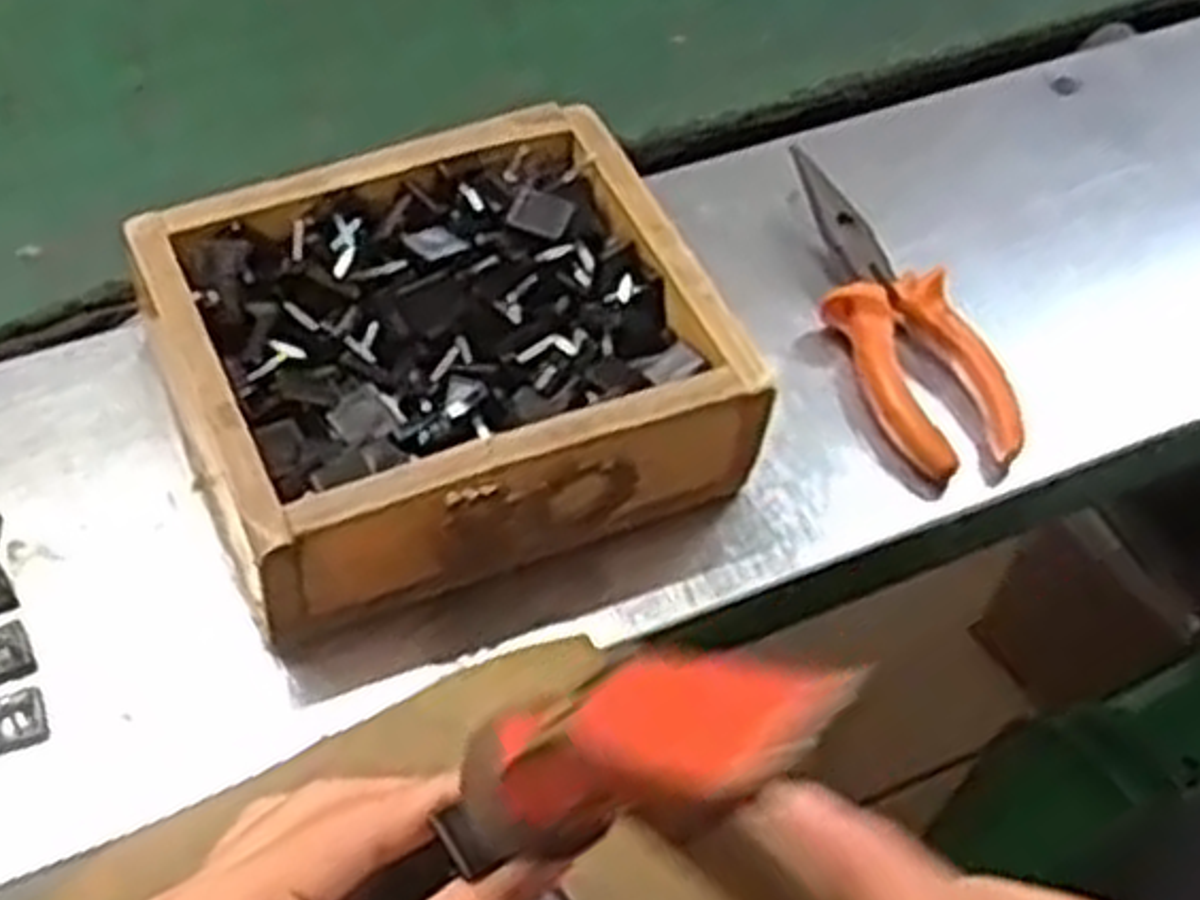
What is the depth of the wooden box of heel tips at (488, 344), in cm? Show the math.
Edge pixels: (188, 463), (715, 282)
Physical size ≈ 19.3 cm
Size in the image = √((715 - 188)² + (463 - 282)²) = 557 px
Focal length ≈ 1500 px
Depth = focal length × physical size / size in the image = 1500 × 19.3 / 557 = 52.0 cm
